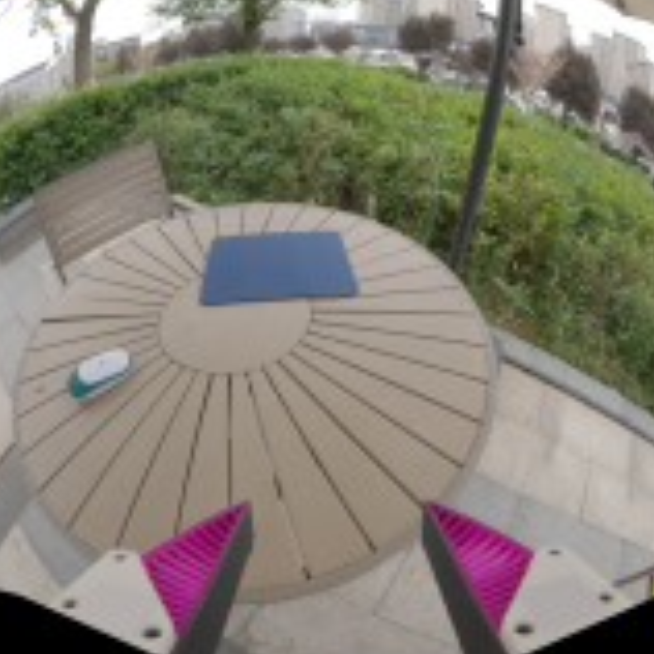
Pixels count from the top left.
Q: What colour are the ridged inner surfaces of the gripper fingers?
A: Bright magenta pink
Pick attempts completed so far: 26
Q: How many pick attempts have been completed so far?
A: So far, 26 pick attempts have been completed.
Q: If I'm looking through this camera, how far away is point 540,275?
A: about 156.7 centimetres
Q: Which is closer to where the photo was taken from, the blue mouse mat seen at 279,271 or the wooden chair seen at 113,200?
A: the blue mouse mat
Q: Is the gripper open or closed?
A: The gripper is open, with a wide gap between its two fingers.
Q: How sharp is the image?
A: The image is rather soft and blurry, with little fine detail.
